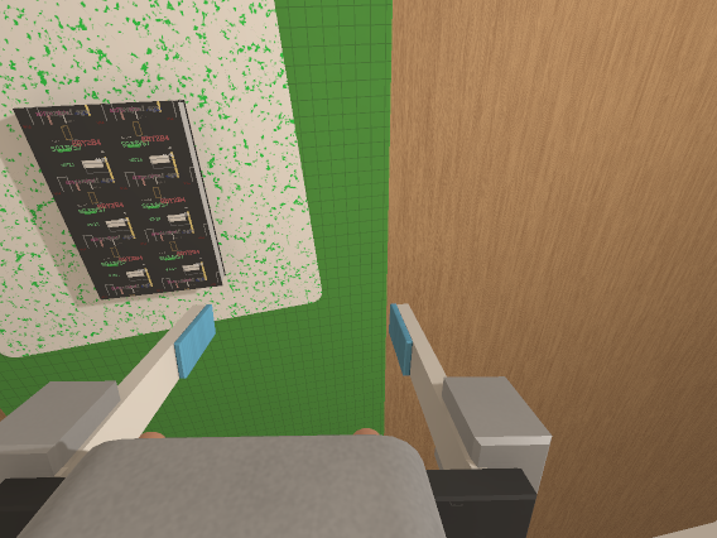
[INFO] the book located at [129, 193] → the spot at pixel [645, 272] length: 233.3 centimetres.
[INFO] camera depth of the book located at [129, 193]: 32.7 centimetres.
[INFO] measured depth of the spot at pixel [167, 182]: 32.9 centimetres.
